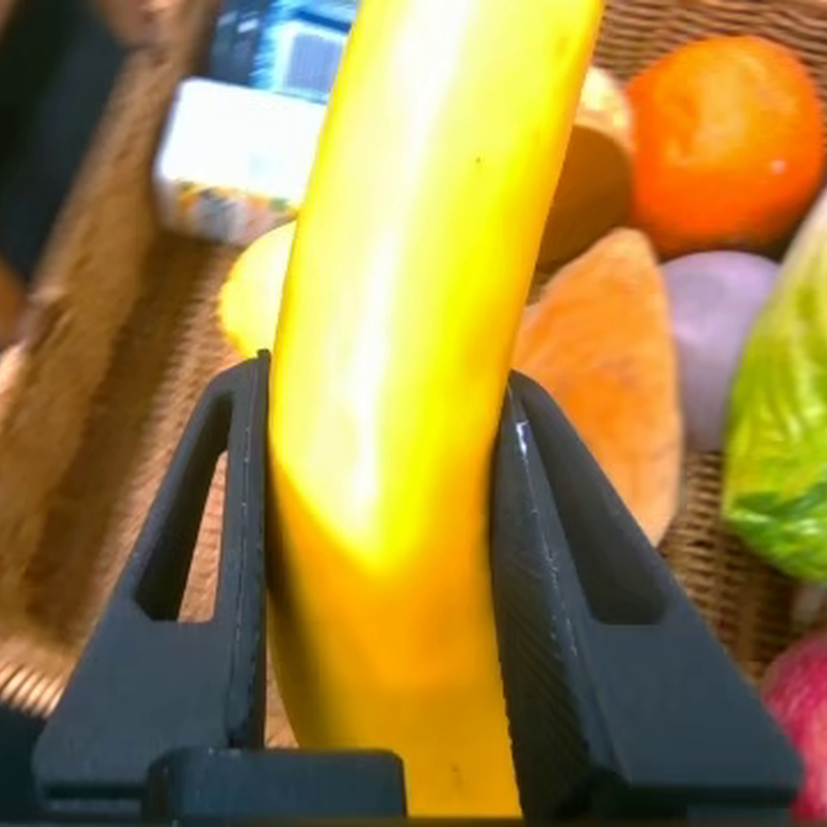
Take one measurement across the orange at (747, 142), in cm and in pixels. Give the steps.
True span ≈ 6.2 cm
Opposite edges: (632, 150), (826, 138)
Span in the image = √((826 - 632)² + (150 - 138)²) = 194 px
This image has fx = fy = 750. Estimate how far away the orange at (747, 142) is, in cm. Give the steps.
Distance = focal length × true span / span in the image = 750 × 6.2 / 194 = 24.0 cm
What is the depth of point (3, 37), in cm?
30.7
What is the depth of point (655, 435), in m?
0.20
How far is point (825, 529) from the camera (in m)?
0.19
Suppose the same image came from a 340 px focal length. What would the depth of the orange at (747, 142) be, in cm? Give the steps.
Distance = focal length × true span / span in the image = 340 × 6.2 / 194 = 10.9 cm
